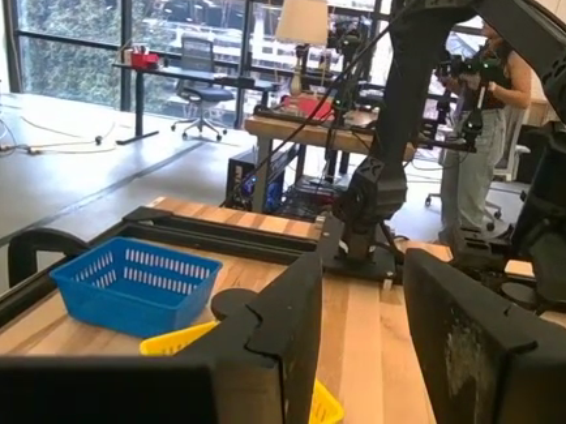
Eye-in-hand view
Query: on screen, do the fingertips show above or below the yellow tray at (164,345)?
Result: above
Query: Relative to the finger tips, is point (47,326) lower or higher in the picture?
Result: lower
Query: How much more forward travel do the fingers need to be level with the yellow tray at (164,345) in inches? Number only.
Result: 8.2
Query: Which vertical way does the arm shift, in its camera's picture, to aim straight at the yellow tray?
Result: down
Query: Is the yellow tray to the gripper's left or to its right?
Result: left
